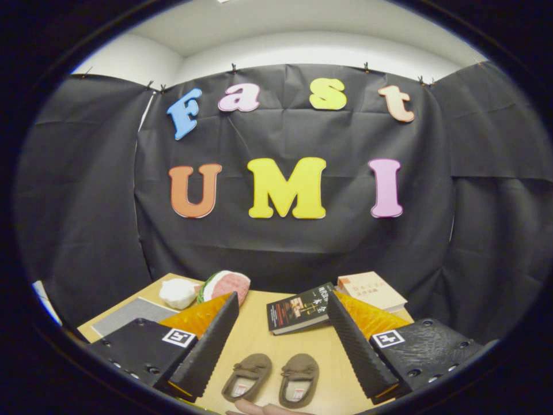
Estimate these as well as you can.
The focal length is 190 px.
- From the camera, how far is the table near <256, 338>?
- 434 mm
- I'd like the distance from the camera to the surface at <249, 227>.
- 864 mm
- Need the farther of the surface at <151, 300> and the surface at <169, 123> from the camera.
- The surface at <169, 123>
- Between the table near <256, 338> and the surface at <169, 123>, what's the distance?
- 1320 mm
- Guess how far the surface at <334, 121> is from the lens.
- 795 mm
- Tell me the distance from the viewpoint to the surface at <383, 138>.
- 766 mm
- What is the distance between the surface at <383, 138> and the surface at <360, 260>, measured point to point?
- 708 mm
